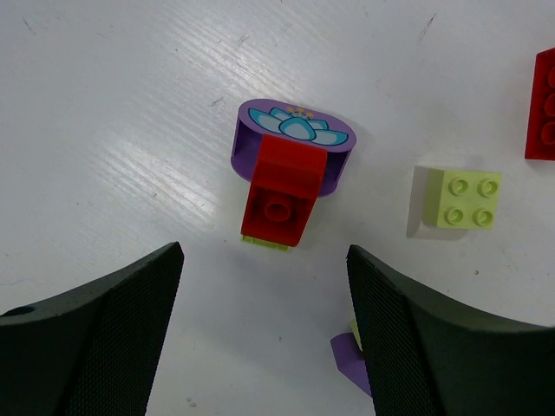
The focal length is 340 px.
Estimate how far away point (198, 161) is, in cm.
21.4
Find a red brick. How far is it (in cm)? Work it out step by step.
Pixel: (542, 104)
Opposite edges: (539, 53), (539, 159)
Size in the image = 159 - 53 = 106 px
True size ≈ 6.4 cm
Distance = focal length * true size / size in the image = 340 * 6.4 / 106 = 20.5 cm
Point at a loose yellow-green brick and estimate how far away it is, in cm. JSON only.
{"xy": [466, 198], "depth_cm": 18.1}
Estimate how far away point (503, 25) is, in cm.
20.0
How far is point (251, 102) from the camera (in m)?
0.182
